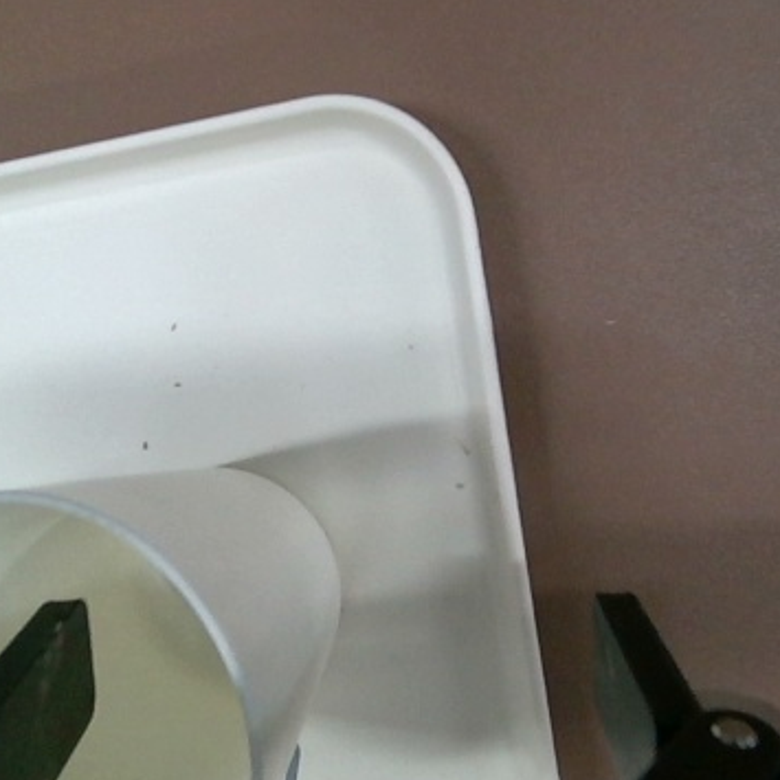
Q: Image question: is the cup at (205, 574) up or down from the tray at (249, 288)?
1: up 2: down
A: 2
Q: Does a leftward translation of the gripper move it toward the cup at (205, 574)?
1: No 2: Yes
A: 2
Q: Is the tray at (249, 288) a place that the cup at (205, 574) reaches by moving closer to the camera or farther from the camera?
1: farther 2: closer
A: 1
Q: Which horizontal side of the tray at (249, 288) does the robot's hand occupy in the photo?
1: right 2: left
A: 1
